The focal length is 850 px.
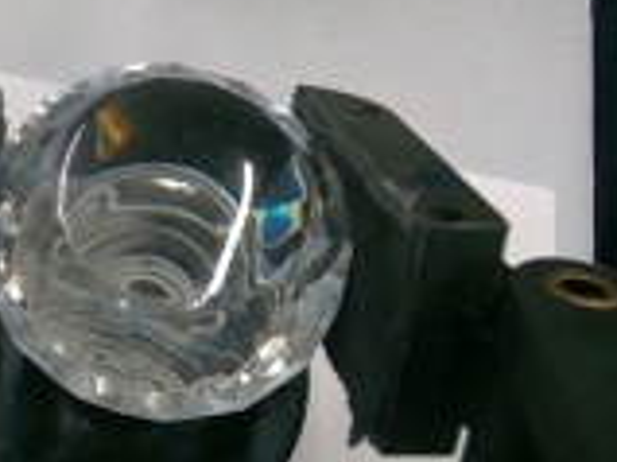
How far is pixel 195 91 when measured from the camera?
9.4 cm

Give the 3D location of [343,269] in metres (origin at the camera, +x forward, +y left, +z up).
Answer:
(0.091, -0.003, -0.004)

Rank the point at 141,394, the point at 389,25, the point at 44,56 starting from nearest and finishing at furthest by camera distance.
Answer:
the point at 141,394, the point at 44,56, the point at 389,25

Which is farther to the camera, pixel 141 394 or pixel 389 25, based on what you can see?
pixel 389 25

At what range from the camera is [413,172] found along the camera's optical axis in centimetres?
9.1

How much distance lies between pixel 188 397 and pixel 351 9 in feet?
0.365

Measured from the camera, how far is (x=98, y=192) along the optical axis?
3.48 inches

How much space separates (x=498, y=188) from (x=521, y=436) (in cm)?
9.2

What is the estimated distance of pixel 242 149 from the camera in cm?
9.4

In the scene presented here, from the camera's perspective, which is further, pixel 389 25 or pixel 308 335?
pixel 389 25

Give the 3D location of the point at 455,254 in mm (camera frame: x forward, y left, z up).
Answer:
(83, -13, -2)

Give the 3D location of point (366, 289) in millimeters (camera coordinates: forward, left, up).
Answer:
(90, -5, -6)

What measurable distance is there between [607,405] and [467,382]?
0.77 inches

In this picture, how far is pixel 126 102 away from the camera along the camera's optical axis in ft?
0.304

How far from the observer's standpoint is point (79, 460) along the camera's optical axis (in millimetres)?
103

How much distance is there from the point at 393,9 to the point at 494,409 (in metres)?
0.113

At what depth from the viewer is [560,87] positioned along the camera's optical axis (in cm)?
18.0

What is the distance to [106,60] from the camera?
0.507 feet

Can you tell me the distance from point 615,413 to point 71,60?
116mm

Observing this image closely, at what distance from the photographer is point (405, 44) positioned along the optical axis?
0.573 feet

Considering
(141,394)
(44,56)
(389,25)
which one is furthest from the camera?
(389,25)

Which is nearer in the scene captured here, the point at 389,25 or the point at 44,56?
the point at 44,56
